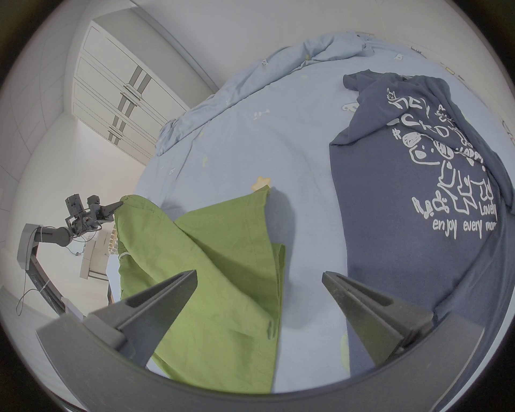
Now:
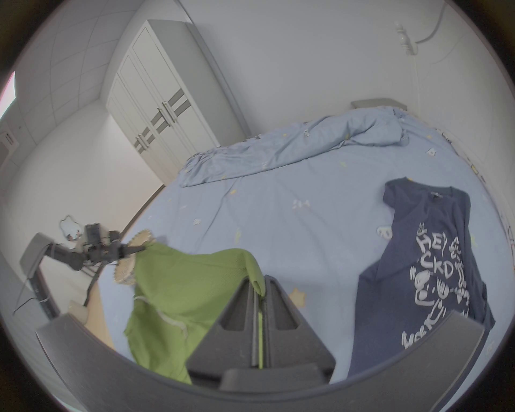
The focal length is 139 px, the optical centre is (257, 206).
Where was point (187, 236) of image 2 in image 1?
[165, 186]
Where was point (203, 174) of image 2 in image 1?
[175, 134]
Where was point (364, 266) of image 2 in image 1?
[333, 137]
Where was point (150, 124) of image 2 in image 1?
[117, 112]
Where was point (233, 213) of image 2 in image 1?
[201, 148]
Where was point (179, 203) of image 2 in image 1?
[157, 168]
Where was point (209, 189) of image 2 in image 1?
[182, 143]
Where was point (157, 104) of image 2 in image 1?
[119, 89]
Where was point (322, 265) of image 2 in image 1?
[285, 149]
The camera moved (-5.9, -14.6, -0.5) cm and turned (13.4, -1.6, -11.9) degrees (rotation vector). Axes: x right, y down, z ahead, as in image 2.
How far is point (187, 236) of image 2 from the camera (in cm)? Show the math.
Match in image 1: (165, 186)
Lens distortion: too large to triangulate
Depth by eye ≈ 48.6 cm
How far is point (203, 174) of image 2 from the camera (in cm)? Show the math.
Match in image 1: (175, 134)
Lens distortion: too large to triangulate
Depth by eye ≈ 80.9 cm
